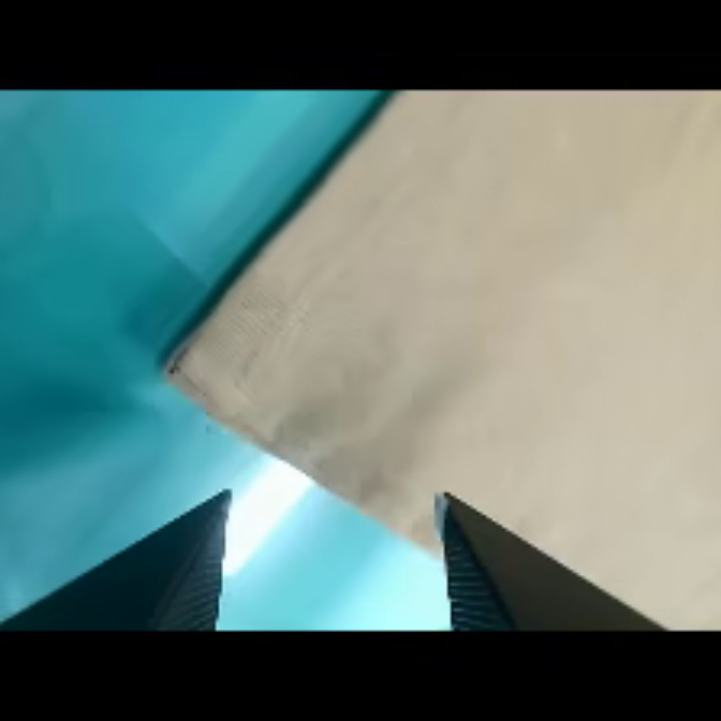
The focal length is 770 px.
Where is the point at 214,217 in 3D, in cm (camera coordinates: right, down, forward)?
(-2.5, -3.2, 16.1)

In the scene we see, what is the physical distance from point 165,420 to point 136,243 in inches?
1.74

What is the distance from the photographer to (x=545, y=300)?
221mm

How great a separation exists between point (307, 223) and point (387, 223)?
22 mm

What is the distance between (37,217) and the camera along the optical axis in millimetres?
142

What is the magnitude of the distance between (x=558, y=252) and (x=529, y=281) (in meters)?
0.01

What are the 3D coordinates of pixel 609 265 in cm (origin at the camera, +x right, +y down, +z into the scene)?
(8.1, -3.2, 22.8)

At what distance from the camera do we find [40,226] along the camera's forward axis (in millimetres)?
143

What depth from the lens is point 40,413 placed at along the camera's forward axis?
0.16m

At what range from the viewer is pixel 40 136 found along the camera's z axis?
13.6 centimetres

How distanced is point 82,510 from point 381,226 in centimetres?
9.6

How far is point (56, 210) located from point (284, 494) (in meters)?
0.10

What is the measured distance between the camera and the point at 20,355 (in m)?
0.15

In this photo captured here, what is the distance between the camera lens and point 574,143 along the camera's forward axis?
0.20 m

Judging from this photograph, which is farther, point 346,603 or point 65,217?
point 346,603

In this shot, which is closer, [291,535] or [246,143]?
[246,143]

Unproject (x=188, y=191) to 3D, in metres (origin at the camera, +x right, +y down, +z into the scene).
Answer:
(-0.030, -0.036, 0.155)

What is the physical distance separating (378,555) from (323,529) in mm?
28

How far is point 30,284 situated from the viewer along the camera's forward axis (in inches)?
5.77

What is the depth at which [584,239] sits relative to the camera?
21.8 cm
